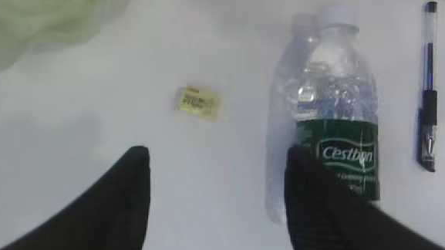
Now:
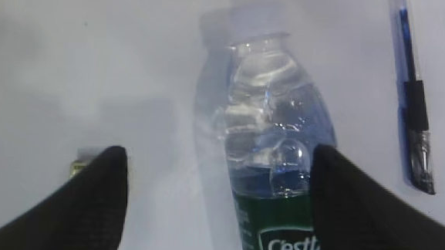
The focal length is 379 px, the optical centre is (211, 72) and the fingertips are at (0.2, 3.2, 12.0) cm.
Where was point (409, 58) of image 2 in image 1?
[429, 74]
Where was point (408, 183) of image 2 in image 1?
[415, 162]
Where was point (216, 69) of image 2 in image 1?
[296, 52]
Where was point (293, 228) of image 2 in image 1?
[344, 140]
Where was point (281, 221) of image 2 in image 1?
[337, 135]
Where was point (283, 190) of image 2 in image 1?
[343, 116]
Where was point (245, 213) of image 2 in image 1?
[310, 131]
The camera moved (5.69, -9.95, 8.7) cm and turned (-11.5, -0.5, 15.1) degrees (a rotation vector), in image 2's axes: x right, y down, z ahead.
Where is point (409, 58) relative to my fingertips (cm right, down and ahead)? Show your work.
Same point in image 1: (429, 74)
Lens distortion: small
Without the rotation = (429, 74) rotated by (11.5, 0.5, -15.1) degrees = (424, -63)
Parallax in y = -63 - 58 = -121 px
Pixels from centre = -63 - 72 = -135 px
Depth = (focal length × move down - pixels from centre × move ahead) / parallax = (379 × (-9.95) - (-135) × 8.7) / (-121) = (-3771.05 - (-1174.5)) / (-121) = -2596.55 / (-121) = 21.5 cm
Right of the camera = (x - centre x) × depth / focal length = (409 - 211) × 21.5 / 379 = 11.2 cm
Down from the camera = (y - centre y) × depth / focal length = (58 - 72) × 21.5 / 379 = -0.8 cm
Offset = (right, down, depth) - fingertips = (11.2, -0.8, 21.5) - (0.2, 3.2, 12.0) = (11.0, -4.0, 9.5) cm
Between the fingers? no
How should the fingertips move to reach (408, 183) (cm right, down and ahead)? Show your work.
Same point in image 1: (415, 162)
Lens distortion: small
Without the rotation = (415, 162) rotated by (11.5, 0.5, -15.1) degrees = (423, 30)
Parallax in y = 30 - 183 = -153 px
Pixels from centre = 30 - 72 = -42 px
Depth = (focal length × move down - pixels from centre × move ahead) / parallax = (379 × (-9.95) - (-42) × 8.7) / (-153) = (-3771.05 - (-365.4)) / (-153) = -3405.65 / (-153) = 22.3 cm
Right of the camera ≈ 11.5 cm
Down from the camera ≈ 6.4 cm
Offset = (right, down, depth) - fingertips = (11.5, 6.4, 22.3) - (0.2, 3.2, 12.0) = (11.3, 3.2, 10.3) cm
Between the fingers? no
